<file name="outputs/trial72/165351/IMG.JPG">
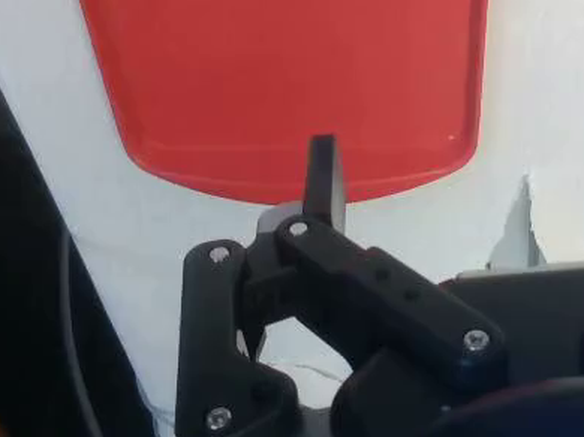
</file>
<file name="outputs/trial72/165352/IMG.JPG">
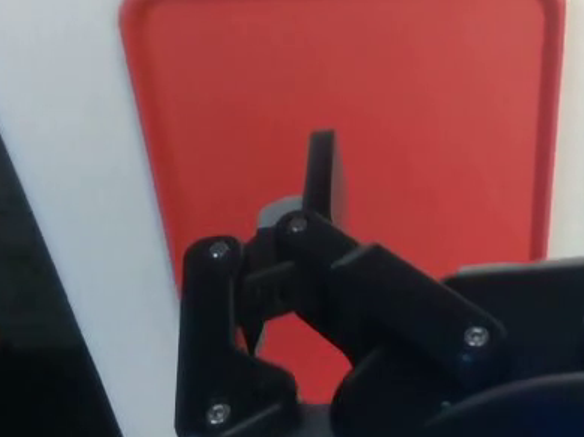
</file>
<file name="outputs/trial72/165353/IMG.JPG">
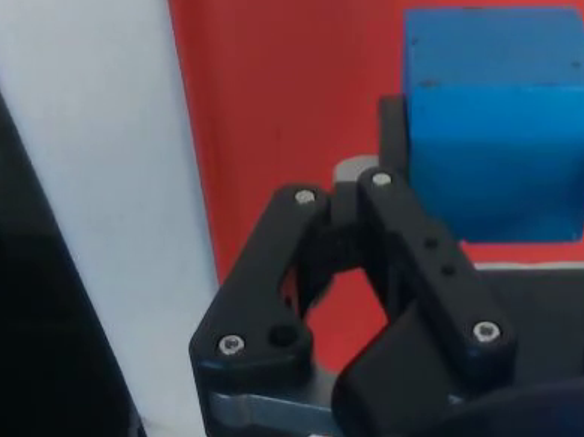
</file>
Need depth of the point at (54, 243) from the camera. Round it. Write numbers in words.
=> one hundred sixty-four centimetres
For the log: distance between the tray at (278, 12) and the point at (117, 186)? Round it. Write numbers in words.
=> fourteen centimetres
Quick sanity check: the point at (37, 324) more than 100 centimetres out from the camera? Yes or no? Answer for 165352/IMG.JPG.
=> yes
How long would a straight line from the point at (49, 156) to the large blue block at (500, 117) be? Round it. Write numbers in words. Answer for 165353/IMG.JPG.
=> thirty-three centimetres
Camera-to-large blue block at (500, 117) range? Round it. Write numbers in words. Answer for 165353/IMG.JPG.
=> nineteen centimetres
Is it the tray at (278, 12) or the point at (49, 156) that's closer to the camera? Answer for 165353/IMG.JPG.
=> the tray at (278, 12)
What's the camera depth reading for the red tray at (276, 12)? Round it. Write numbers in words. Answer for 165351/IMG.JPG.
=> sixty-one centimetres
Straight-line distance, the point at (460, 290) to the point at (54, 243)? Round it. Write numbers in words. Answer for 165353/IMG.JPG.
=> one hundred fifty-seven centimetres
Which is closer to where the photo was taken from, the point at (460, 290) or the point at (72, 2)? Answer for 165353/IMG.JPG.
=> the point at (460, 290)
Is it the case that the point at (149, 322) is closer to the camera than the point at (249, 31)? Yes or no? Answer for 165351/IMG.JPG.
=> no
